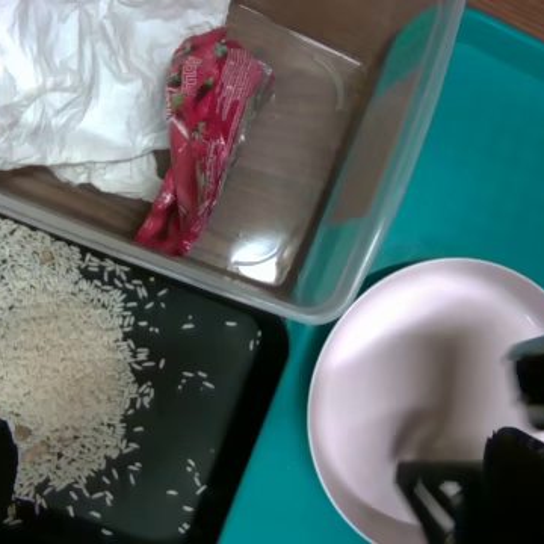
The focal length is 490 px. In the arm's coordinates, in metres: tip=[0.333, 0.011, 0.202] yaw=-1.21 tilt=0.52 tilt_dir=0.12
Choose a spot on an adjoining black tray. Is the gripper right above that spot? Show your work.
Adjoining black tray: pixel (221, 454)
Where the gripper would land: (204, 342)
Offset right in the image ≈ 0.012 m
Offset up in the image ≈ -0.068 m
Image right, in the arm's axes = (cos(yaw), sin(yaw)) = (cos(-1.21), sin(-1.21)) = (0.353, -0.936)
Image up, in the arm's axes = (-sin(yaw), cos(yaw)) = (0.936, 0.353)
Move = offset right × image right + offset up × image up = 0.012 × (0.353, -0.936) + (-0.068) × (0.936, 0.353) = (-0.059, -0.035) m
Target = tip + move = (0.333, 0.011) + (-0.059, -0.035) = (0.274, -0.024) m
Length of the move = √((-0.059)² + (-0.035)²) = 0.069 m
Lined up (within 0.02 m)? 0.069 ≥ 0.02, so no
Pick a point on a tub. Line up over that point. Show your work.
Tub: pixel (372, 197)
Where the gripper would land: (204, 342)
Offset right in the image ≈ 0.071 m
Offset up in the image ≈ 0.075 m
Image right, in the arm's axes = (cos(yaw), sin(yaw)) = (cos(-1.21), sin(-1.21)) = (0.353, -0.936)
Image up, in the arm's axes = (-sin(yaw), cos(yaw)) = (0.936, 0.353)
Move = offset right × image right + offset up × image up = 0.071 × (0.353, -0.936) + 0.075 × (0.936, 0.353) = (0.095, -0.040) m
Target = tip + move = (0.333, 0.011) + (0.095, -0.040) = (0.428, -0.029) m
Length of the move = √(0.095² + (-0.040)²) = 0.103 m
Lined up before moving (within 0.02 m)? 0.103 ≥ 0.02, so no
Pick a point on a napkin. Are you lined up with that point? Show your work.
Napkin: pixel (70, 74)
Where the gripper would land: (204, 342)
Offset right in the image ≈ -0.075 m
Offset up in the image ≈ 0.145 m
Image right, in the arm's axes = (cos(yaw), sin(yaw)) = (cos(-1.21), sin(-1.21)) = (0.353, -0.936)
Image up, in the arm's axes = (-sin(yaw), cos(yaw)) = (0.936, 0.353)
Move = offset right × image right + offset up × image up = -0.075 × (0.353, -0.936) + 0.145 × (0.936, 0.353) = (0.109, 0.121) m
Target = tip + move = (0.333, 0.011) + (0.109, 0.121) = (0.442, 0.132) m
Length of the move = √(0.109² + 0.121²) = 0.163 m
Lined up (within 0.02 m)? 0.163 ≥ 0.02, so no
